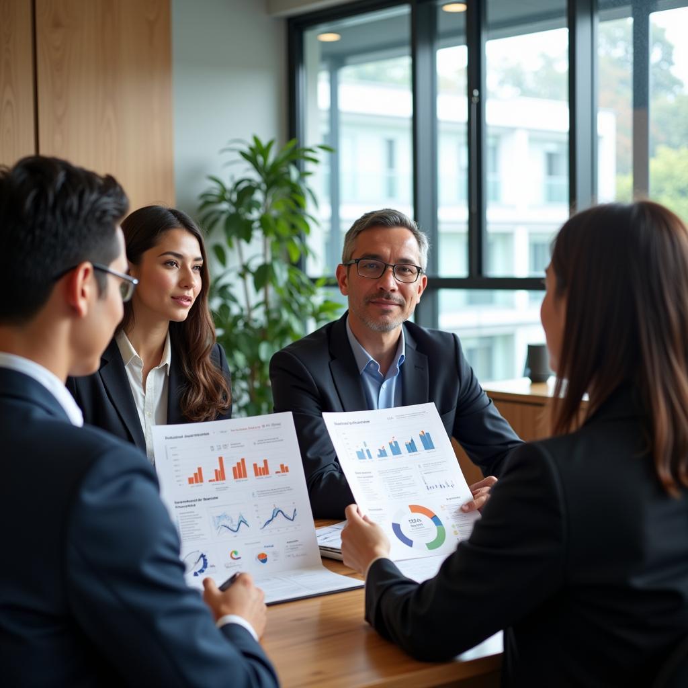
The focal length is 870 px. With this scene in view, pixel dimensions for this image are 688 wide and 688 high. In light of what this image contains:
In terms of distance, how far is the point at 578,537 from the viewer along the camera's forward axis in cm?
117

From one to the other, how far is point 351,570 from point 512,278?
3.07 m

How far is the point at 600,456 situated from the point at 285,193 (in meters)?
4.31

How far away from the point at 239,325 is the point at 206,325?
2.48 m

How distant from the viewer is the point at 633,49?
4047 mm

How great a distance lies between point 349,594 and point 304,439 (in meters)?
0.78

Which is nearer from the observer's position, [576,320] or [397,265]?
[576,320]

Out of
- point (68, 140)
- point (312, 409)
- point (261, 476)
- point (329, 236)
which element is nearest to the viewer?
point (261, 476)

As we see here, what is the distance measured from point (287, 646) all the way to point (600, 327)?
0.70 metres

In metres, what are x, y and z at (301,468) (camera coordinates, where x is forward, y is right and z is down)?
(1.76, -0.09, 0.25)

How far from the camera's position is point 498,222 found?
15.4ft

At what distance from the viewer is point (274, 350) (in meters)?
4.93

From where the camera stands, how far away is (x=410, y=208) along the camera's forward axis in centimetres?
516

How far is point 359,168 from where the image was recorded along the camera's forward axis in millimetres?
5418

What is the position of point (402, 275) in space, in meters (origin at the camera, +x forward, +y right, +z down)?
(2.68, 0.18, -0.21)

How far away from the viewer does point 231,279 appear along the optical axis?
214 inches

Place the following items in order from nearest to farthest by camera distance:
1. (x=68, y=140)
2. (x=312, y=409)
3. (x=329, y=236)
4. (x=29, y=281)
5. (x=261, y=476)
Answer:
(x=29, y=281) → (x=261, y=476) → (x=312, y=409) → (x=68, y=140) → (x=329, y=236)

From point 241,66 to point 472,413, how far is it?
3636mm

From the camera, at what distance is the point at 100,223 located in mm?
1188

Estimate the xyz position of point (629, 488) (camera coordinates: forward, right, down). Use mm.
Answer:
(1188, 389, 197)

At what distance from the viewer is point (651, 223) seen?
4.11ft

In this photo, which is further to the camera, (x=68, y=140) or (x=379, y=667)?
(x=68, y=140)
